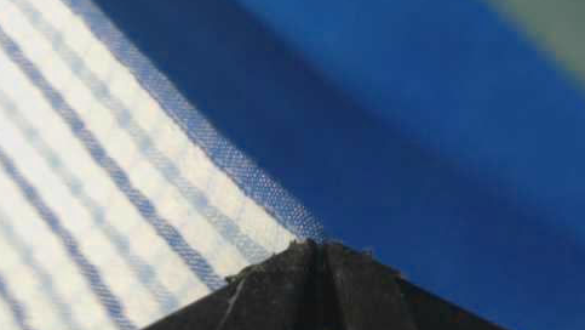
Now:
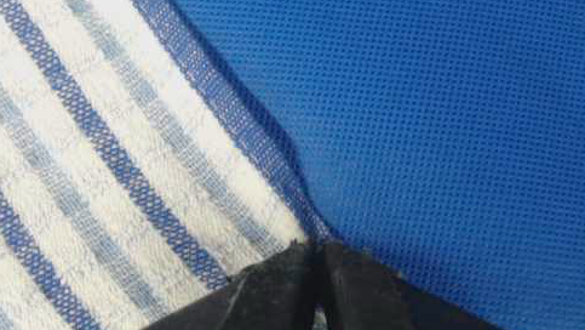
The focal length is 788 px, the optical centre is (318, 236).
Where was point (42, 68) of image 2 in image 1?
[60, 316]
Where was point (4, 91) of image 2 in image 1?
out of view
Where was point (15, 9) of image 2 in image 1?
[41, 277]
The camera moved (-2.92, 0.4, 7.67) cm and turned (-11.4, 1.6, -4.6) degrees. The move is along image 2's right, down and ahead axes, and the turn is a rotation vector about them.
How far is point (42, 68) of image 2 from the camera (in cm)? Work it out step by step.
In image 1: (60, 316)
Lens distortion: small
Without the rotation = (60, 316) rotated by (11.4, -1.6, 4.6) degrees = (35, 137)
Disparity in y = 137 - 68 = 69 px
Pixels from centre = 137 - 236 = -99 px
Depth = (focal length * move down - pixels from centre * move ahead) / disparity = (788 * 0.4 - (-99) * 7.67) / 69 = (315.2 - (-759.33)) / 69 = 1074.53 / 69 = 15.6 cm
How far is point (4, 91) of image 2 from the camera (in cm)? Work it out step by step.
In image 1: out of view, so can't triangulate
Depth ~ 15.7 cm
